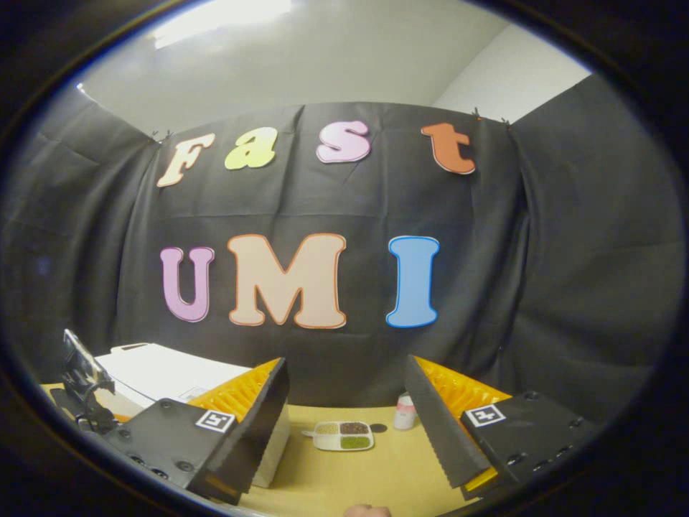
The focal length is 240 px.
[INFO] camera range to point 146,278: 27.4 in
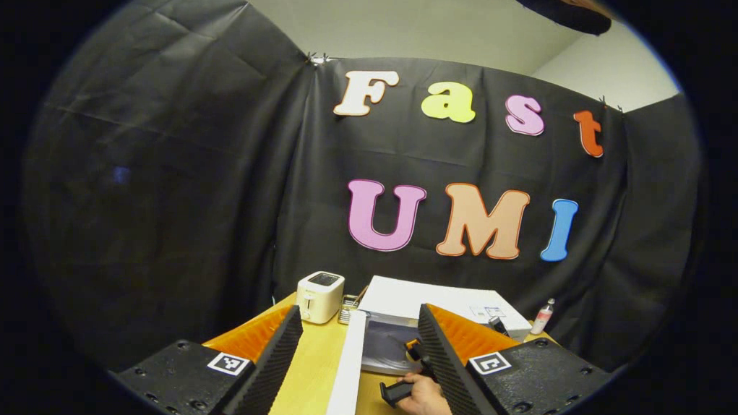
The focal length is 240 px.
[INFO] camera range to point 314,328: 26.5 in
